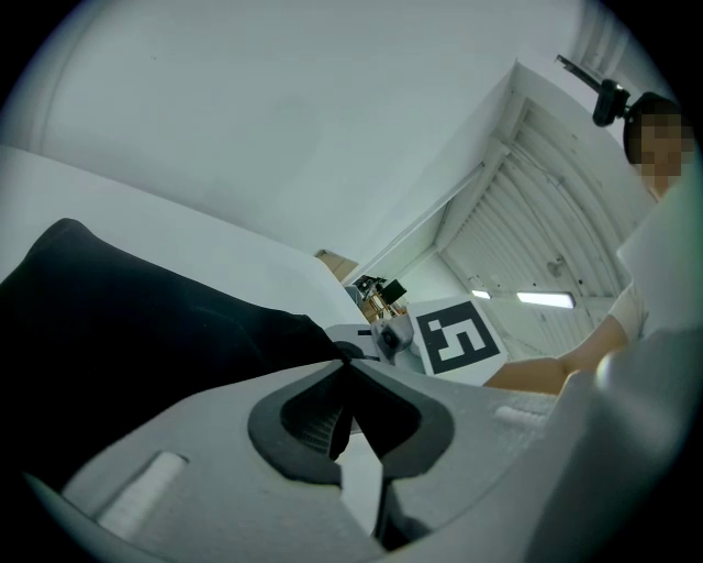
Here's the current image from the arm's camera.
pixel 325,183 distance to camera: 0.567 metres
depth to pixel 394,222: 1.267 metres
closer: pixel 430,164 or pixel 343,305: Pixel 343,305
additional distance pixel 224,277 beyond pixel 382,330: 0.099 metres
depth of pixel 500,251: 2.301 metres
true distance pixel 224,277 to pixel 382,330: 0.263 metres
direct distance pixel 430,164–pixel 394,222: 0.515 metres
